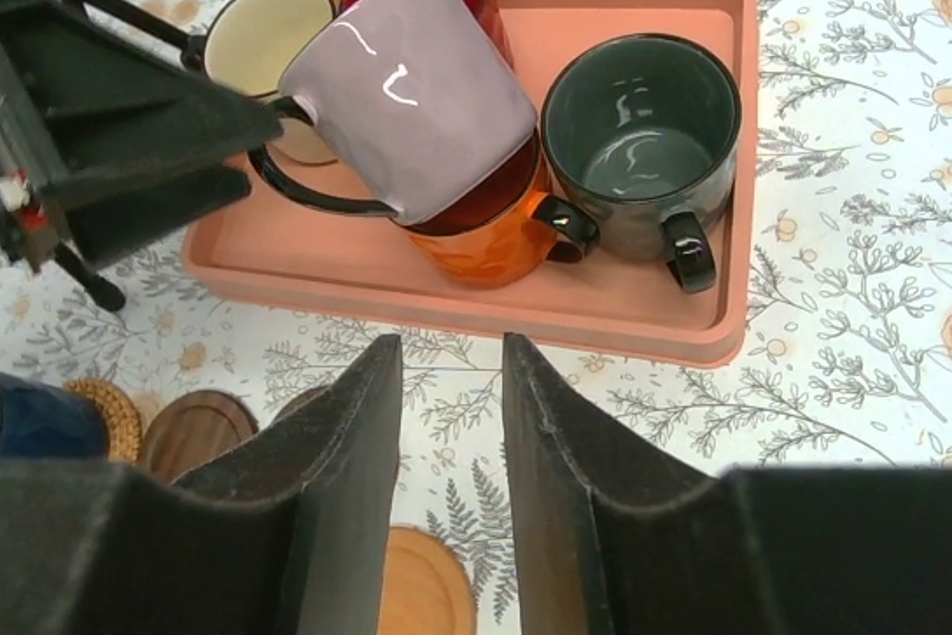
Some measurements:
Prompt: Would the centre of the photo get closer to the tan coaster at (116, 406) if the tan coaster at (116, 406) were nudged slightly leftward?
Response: no

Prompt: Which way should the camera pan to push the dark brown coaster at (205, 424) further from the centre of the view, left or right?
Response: right

